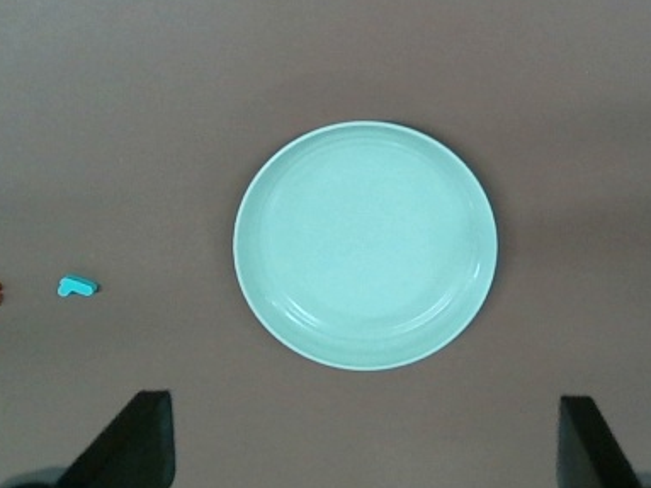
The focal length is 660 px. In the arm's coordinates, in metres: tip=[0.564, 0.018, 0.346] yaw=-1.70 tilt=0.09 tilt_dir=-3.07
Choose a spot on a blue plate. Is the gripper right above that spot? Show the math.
Blue plate: pixel (364, 228)
Where the gripper would land: (388, 157)
Offset right in the image ~ -0.020 m
Offset up in the image ~ -0.057 m
Image right, in the arm's axes = (cos(yaw), sin(yaw)) = (cos(-1.70), sin(-1.70)) = (-0.129, -0.992)
Image up, in the arm's axes = (-sin(yaw), cos(yaw)) = (0.992, -0.129)
Move = offset right * image right + offset up * image up = -0.020 * (-0.129, -0.992) + (-0.057) * (0.992, -0.129) = (-0.054, 0.027) m
Goal = tip + move = (0.564, 0.018) + (-0.054, 0.027) = (0.510, 0.045) m
Distance to move = sqrt((-0.054)**2 + 0.027**2) = 0.060 m
Lined up (within 0.02 m)? 0.060 >= 0.02, so no
